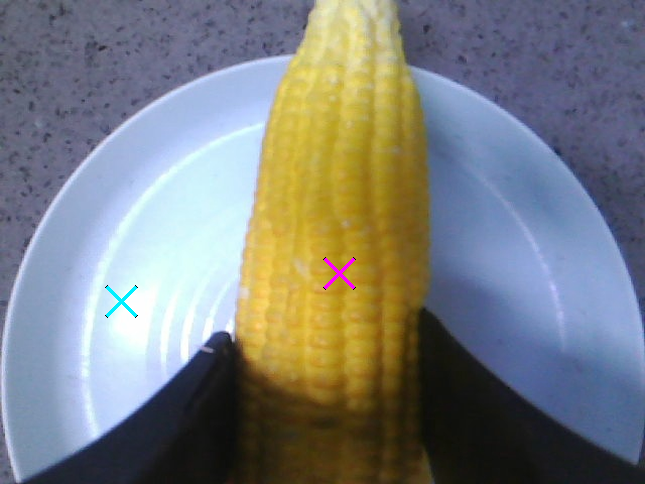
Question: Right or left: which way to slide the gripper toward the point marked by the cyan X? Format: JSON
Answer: {"value": "left"}

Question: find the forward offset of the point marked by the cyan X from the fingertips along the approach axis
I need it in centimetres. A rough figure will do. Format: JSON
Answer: {"value_cm": 5}

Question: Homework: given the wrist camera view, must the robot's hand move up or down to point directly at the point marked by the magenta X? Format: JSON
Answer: {"value": "up"}

